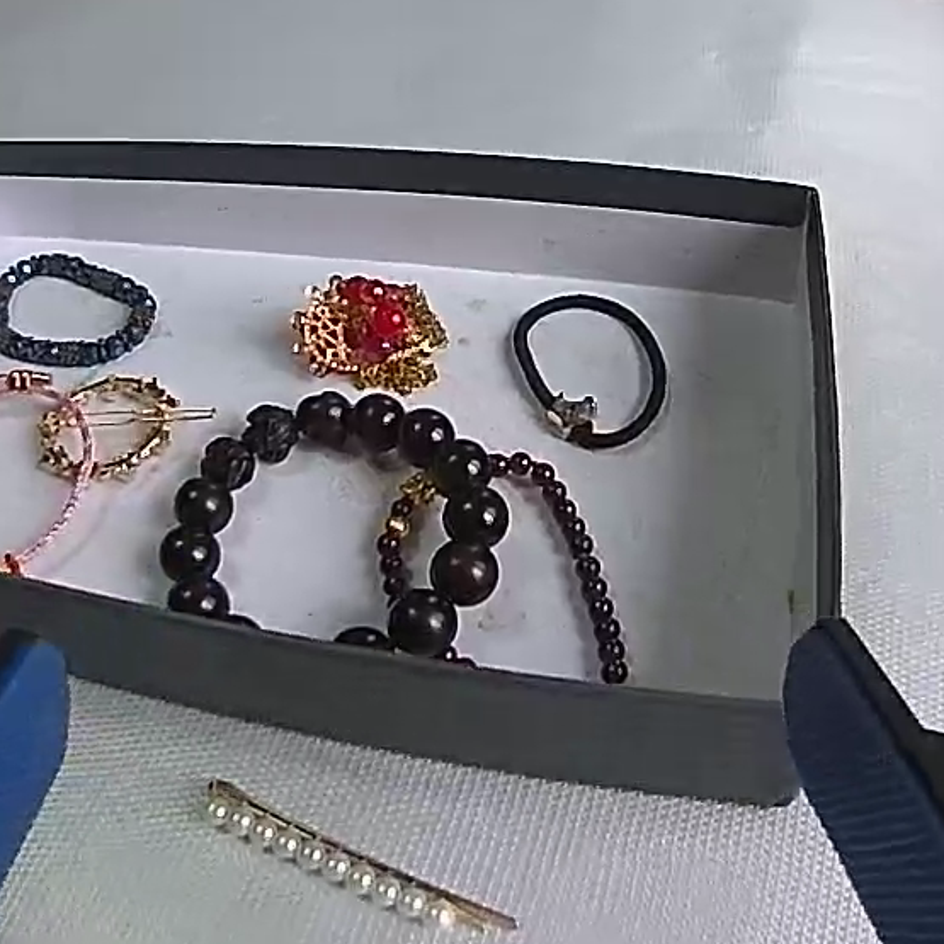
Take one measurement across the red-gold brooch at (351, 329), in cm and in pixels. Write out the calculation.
True size ~ 4.3 cm
Edges: (293, 317), (443, 349)
Apparent size = sqrt((443 - 293)**2 + (349 - 317)**2) = 153 px
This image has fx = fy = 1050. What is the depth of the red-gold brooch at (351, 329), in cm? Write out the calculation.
Distance from the camera = focal length * true size / apparent size = 1050 * 4.3 / 153 = 29.5 cm
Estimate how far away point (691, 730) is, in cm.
17.2
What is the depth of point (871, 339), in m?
0.288
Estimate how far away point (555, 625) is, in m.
0.224
